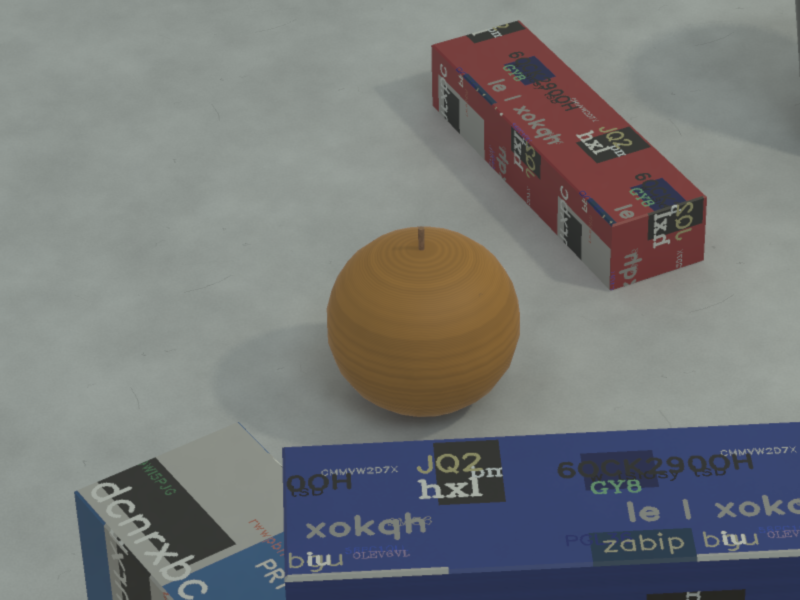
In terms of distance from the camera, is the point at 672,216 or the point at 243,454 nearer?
the point at 243,454

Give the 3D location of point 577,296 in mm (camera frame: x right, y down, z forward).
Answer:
(77, -2, 1179)

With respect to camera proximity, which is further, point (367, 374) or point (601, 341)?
point (601, 341)

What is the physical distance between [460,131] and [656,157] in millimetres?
119

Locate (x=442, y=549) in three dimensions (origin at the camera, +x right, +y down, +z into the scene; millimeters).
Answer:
(10, 59, 641)

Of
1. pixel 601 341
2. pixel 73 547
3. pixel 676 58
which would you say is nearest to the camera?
pixel 73 547

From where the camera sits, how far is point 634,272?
3.873 feet

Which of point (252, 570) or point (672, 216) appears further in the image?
point (672, 216)

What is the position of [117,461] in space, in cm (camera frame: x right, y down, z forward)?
(-11.5, 6.6, 109.6)

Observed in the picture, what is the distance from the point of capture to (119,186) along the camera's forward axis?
1256 mm

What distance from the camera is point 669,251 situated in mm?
1184

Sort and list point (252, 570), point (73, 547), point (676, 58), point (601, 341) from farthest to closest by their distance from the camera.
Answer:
1. point (676, 58)
2. point (601, 341)
3. point (73, 547)
4. point (252, 570)

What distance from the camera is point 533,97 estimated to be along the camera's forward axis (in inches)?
48.93

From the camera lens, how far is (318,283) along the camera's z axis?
119.1 centimetres

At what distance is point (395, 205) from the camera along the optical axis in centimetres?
123.8

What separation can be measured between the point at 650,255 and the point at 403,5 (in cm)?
26.4

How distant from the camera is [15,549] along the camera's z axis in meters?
1.055

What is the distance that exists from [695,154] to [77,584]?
390 mm

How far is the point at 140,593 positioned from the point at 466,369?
0.278 m

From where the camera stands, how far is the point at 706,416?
3.642ft

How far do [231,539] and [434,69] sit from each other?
1.649 ft

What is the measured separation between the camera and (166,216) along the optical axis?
4.053 feet

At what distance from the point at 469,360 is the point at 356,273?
0.190 ft
